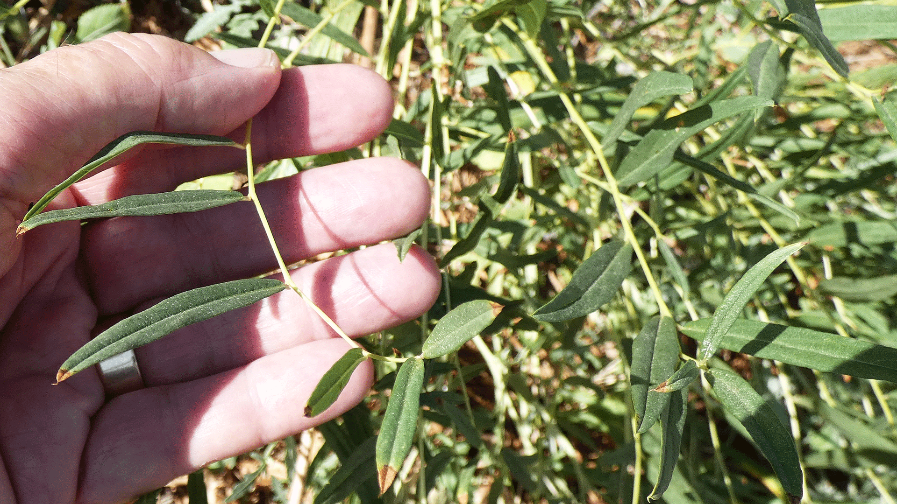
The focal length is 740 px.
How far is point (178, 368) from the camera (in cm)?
30.2
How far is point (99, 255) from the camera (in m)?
0.29
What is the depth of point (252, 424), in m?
0.29
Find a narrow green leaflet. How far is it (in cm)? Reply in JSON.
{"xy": [140, 207], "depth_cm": 20.4}
